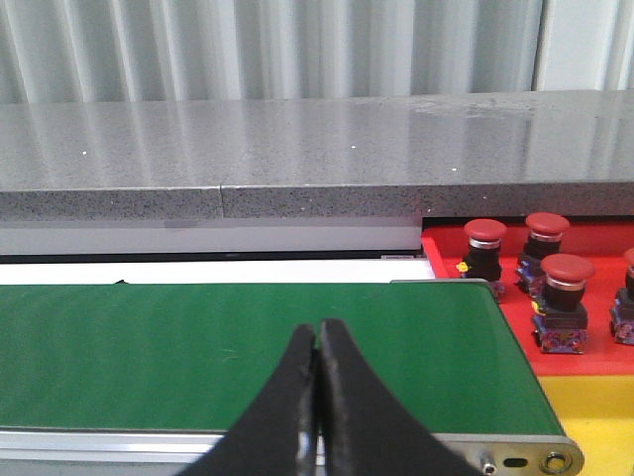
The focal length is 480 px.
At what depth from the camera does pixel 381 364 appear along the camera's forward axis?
29.4 cm

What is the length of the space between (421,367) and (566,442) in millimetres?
82

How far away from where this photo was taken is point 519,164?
56.7cm

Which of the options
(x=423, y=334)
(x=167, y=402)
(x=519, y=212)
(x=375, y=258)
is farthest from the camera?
(x=375, y=258)

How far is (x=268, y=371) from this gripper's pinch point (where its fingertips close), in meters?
0.186

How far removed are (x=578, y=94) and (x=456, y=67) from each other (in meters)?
0.247

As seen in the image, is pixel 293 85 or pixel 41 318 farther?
pixel 293 85

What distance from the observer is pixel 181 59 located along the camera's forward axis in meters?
1.076

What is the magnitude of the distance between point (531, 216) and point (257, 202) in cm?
28.2

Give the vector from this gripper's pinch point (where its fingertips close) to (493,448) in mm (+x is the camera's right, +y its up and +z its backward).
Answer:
(84, -76, -122)

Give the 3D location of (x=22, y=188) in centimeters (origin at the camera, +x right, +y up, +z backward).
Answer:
(-33.5, 4.4, -55.1)

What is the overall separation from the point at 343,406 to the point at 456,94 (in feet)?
3.451

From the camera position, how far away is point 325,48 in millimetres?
1063

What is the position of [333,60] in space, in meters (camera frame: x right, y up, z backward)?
(0.028, 0.362, -1.059)

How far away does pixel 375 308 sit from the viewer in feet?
1.140

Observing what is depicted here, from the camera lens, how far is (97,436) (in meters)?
0.255

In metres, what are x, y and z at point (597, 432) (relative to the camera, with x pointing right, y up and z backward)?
(0.183, -0.135, -0.322)

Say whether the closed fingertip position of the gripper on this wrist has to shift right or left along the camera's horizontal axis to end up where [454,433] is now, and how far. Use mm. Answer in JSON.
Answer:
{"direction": "right", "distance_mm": 66}

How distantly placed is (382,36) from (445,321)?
2.803 ft

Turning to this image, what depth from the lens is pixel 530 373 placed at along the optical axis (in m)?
0.284

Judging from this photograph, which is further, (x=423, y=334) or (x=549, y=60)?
(x=549, y=60)

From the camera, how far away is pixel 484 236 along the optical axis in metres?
0.439

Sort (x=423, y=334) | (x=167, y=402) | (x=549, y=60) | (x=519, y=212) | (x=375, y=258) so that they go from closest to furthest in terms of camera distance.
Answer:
1. (x=167, y=402)
2. (x=423, y=334)
3. (x=519, y=212)
4. (x=375, y=258)
5. (x=549, y=60)

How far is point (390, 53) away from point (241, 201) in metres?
0.666

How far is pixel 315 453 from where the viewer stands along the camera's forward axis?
71 millimetres

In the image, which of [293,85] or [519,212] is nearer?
[519,212]

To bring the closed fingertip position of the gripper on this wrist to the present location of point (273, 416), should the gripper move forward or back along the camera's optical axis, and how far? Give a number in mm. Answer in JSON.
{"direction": "back", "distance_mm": 42}
